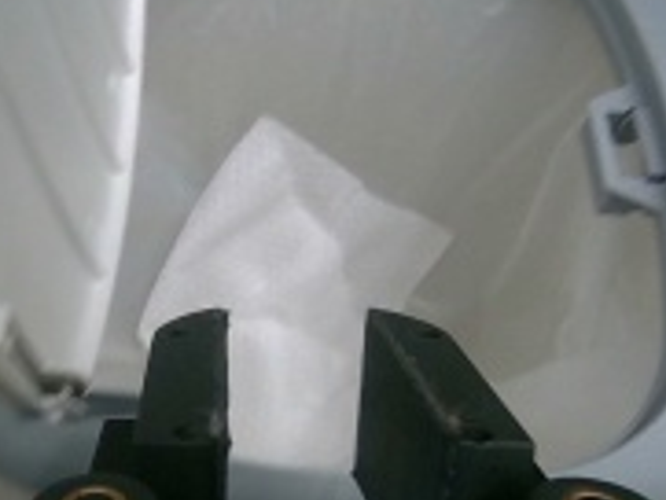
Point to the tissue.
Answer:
[281,229]

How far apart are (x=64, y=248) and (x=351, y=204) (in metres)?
0.131

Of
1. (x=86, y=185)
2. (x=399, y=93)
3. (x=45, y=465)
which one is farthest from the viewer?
(x=399, y=93)

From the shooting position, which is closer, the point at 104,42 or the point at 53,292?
the point at 53,292

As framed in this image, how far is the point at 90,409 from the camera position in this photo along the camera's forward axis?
0.139 metres

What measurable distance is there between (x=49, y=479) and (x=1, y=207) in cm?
4.7

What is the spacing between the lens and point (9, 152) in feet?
0.431

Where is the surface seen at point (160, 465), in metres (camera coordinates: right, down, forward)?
(-0.017, 0.021, 0.073)

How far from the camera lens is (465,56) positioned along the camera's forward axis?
254 millimetres

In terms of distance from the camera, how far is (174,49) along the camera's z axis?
0.246m

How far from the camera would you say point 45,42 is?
155 millimetres

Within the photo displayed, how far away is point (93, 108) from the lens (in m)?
0.189

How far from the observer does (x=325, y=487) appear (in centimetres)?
12.8

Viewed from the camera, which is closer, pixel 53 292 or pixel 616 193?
pixel 53 292

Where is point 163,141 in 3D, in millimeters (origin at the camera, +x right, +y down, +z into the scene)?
(-55, -34, 254)

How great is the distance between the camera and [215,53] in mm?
251

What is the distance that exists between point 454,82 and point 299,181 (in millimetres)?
57
